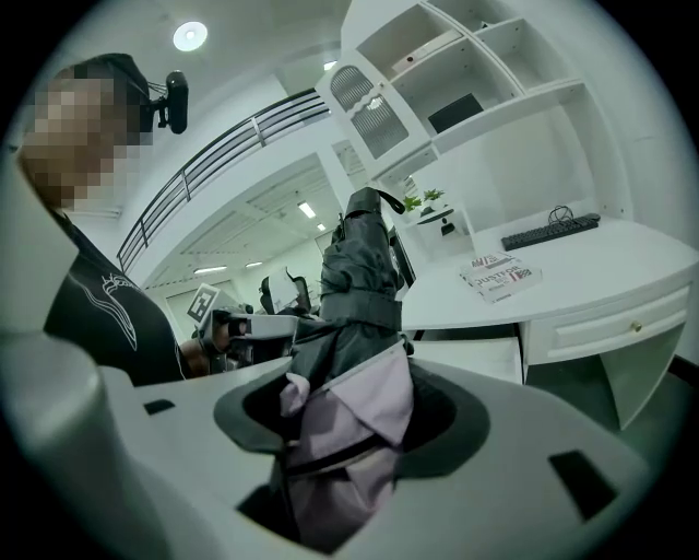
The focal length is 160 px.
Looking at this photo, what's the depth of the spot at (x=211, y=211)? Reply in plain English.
The distance from the camera to the spot at (x=211, y=211) comes out to 1807 mm.
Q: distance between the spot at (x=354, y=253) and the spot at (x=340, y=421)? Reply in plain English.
The direct distance between the spot at (x=354, y=253) and the spot at (x=340, y=421) works out to 97 mm.
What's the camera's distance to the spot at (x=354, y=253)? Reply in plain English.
The depth of the spot at (x=354, y=253) is 107 mm.
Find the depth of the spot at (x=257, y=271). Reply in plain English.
The z-distance from the camera to the spot at (x=257, y=271) is 4397 mm.
